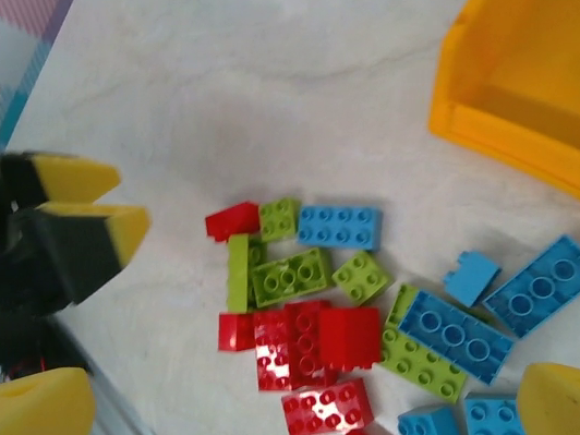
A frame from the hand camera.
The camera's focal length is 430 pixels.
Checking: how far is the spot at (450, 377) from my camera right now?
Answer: About 28.2 cm from the camera.
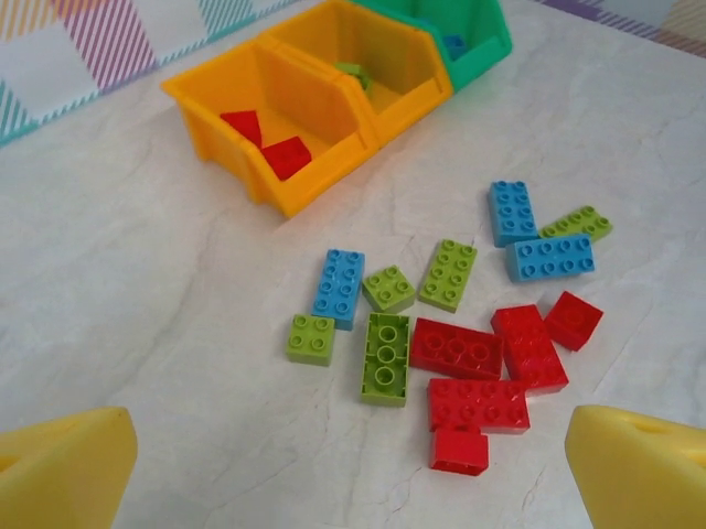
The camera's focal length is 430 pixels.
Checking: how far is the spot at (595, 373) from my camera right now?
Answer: About 31.8 cm from the camera.
